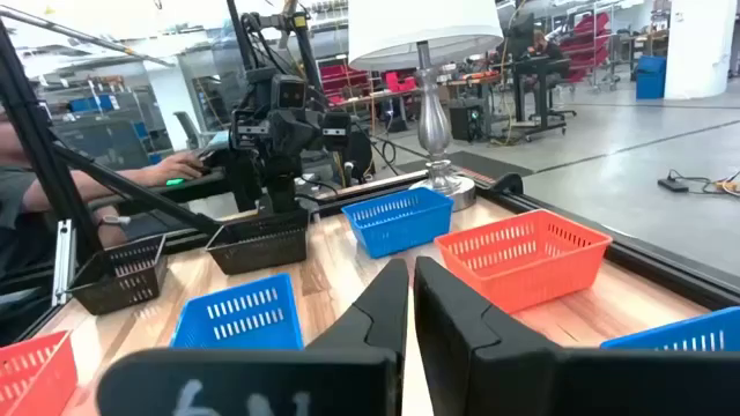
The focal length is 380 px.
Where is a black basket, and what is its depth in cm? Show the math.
Pixel: (258, 243)
Endpoints: (210, 253), (305, 233)
Apparent size = sqrt((305 - 210)**2 + (253 - 233)**2) = 97 px
Physical size ~ 14.6 cm
Distance = focal length * physical size / apparent size = 380 * 14.6 / 97 = 57.2 cm
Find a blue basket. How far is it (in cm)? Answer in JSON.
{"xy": [399, 220], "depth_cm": 53.5}
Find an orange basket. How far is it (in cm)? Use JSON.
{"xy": [515, 246], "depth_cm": 46.9}
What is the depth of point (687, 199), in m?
2.577
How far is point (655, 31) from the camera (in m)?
4.346
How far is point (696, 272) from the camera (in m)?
0.367
